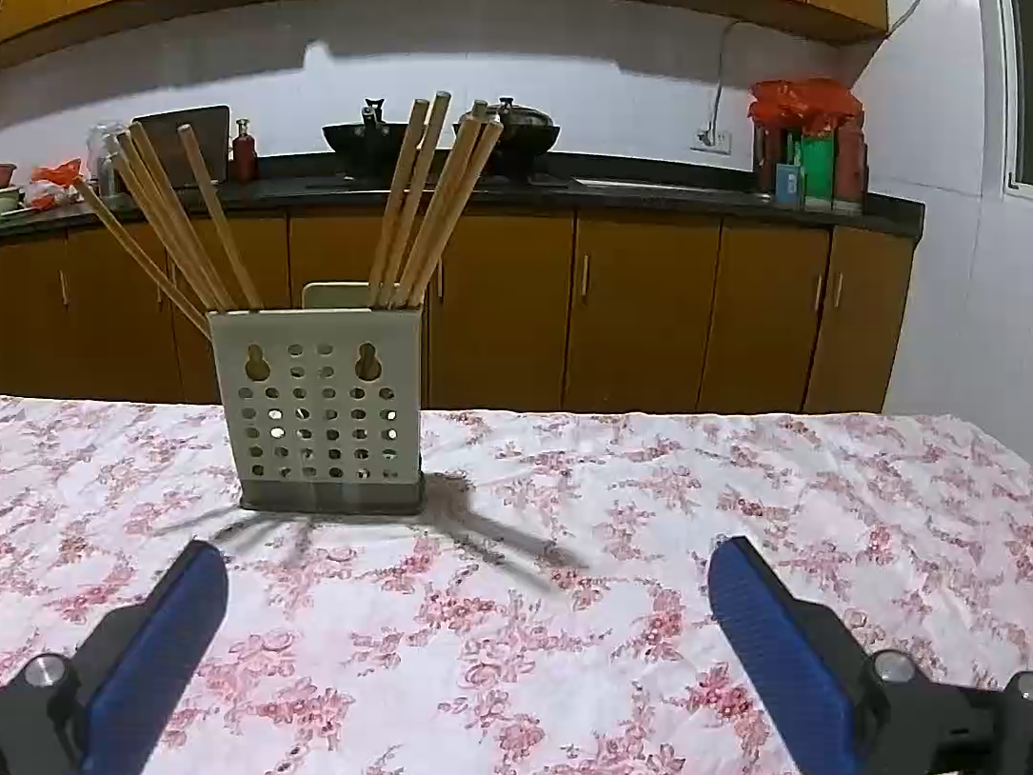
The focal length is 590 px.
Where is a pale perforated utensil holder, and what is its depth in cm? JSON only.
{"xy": [317, 385], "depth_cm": 35.1}
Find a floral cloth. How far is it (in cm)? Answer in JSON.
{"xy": [465, 749], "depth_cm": 22.0}
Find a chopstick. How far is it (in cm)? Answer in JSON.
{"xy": [375, 281], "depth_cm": 32.2}
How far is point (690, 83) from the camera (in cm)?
182.6
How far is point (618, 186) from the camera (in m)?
1.717
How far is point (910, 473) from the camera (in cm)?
43.2
